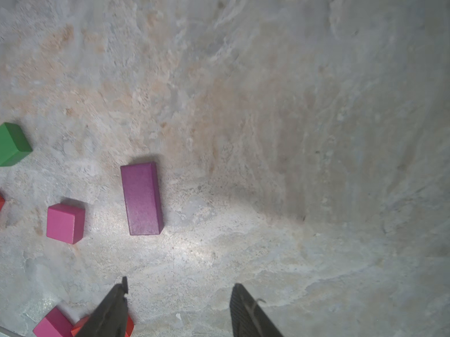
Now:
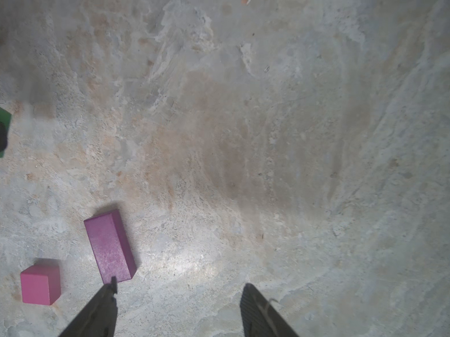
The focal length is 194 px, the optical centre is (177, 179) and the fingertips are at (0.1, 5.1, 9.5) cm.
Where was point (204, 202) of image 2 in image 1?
[249, 171]
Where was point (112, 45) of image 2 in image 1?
out of view
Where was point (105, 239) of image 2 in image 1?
[139, 189]
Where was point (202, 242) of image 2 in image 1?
[237, 213]
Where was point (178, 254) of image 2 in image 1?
[209, 220]
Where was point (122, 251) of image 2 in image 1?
[154, 205]
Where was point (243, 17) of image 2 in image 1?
out of view
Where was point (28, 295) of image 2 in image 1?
[52, 230]
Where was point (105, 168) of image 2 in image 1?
[149, 116]
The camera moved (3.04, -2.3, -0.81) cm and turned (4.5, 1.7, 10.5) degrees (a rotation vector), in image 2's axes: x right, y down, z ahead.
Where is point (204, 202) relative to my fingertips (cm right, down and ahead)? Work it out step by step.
In image 1: (249, 171)
Lens distortion: small
Without the rotation = (249, 171) rotated by (-4.5, -1.7, -10.5) degrees = (241, 174)
Parallax in x = 241 − 204 = 37 px
Pixels from centre = 241 − 177 = 64 px
Depth = (focal length × move right − pixels from centre × move ahead) / parallax = (194 × 3.04 − 64 × (-0.81)) / 37 = (589.76 − (-51.84)) / 37 = 641.6 / 37 = 17.3 cm
Right of the camera ≈ 2.4 cm
Down from the camera ≈ 1.9 cm
Offset = (right, down, depth) − fingertips = (2.4, 1.9, 17.3) − (0.1, 5.1, 9.5) = (2.3, -3.2, 7.8) cm
Would the fingertips close on that exact spot? no
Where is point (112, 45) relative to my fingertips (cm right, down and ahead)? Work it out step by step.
In image 1: out of view, so can't triangulate
Depth ≈ 17.5 cm
Right of the camera ≈ -5.9 cm
Down from the camera ≈ -11.3 cm
Offset = (right, down, depth) − fingertips = (-5.9, -11.3, 17.5) − (0.1, 5.1, 9.5) = (-6.0, -16.4, 8.0) cm
Would the fingertips close on that exact spot? no
